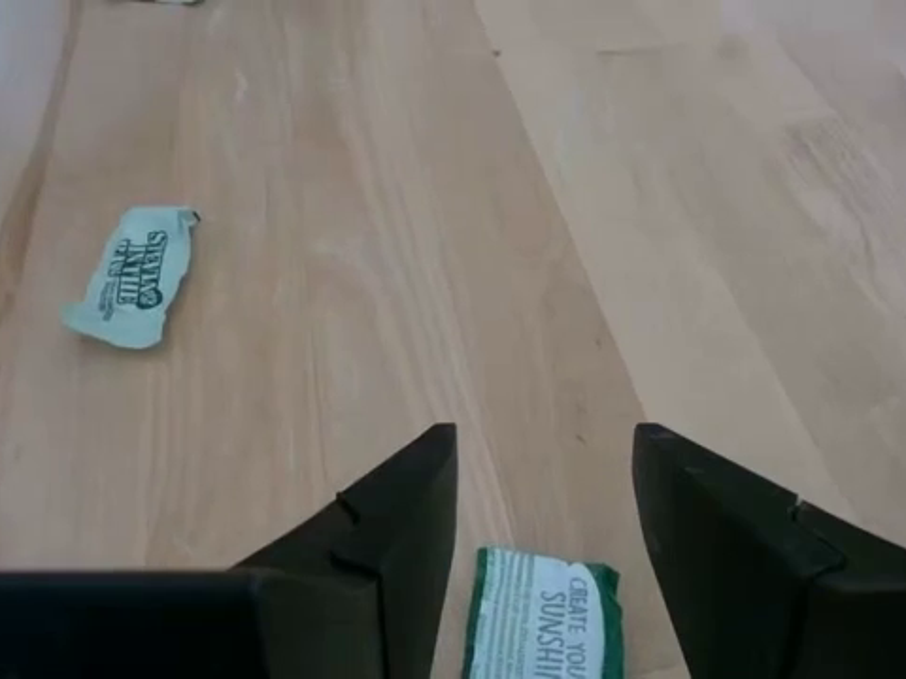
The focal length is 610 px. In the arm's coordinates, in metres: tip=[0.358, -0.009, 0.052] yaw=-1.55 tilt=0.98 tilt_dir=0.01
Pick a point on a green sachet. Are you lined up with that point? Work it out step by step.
Green sachet: at (542, 613)
Where the gripper would land if lowered vertically: (523, 548)
Error right in the image ~ 0.004 m
Error up in the image ~ -0.016 m
Image right, in the arm's axes = (cos(yaw), sin(yaw)) = (cos(-1.55), sin(-1.55)) = (0.021, -1.000)
Image up, in the arm's axes = (-sin(yaw), cos(yaw)) = (1.000, 0.021)
Move = error right * image right + error up * image up = 0.004 * (0.021, -1.000) + (-0.016) * (1.000, 0.021) = (-0.016, -0.004) m
Goal = tip + move = (0.358, -0.009) + (-0.016, -0.004) = (0.342, -0.013) m
Distance to move = sqrt((-0.016)**2 + (-0.004)**2) = 0.016 m
Lined up (within 0.02 m)? 0.016 < 0.02, so yes
